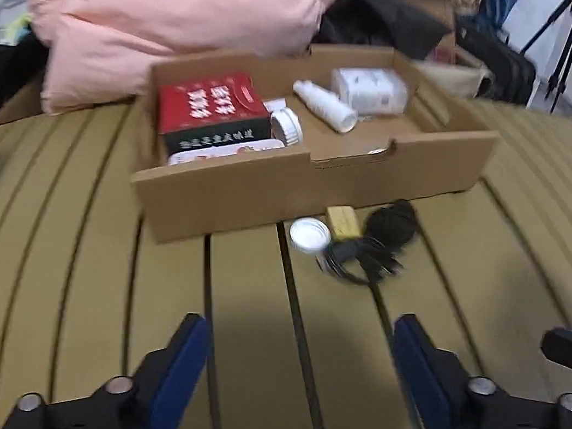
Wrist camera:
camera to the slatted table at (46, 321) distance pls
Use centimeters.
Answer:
about 19 centimeters
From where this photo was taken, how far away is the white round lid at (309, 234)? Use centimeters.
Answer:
about 25 centimeters
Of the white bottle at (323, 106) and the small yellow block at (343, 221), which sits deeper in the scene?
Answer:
the white bottle
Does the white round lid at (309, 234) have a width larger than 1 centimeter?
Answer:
yes
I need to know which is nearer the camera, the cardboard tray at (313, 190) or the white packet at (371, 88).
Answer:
the cardboard tray
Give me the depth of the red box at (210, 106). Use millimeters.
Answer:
about 318 millimeters
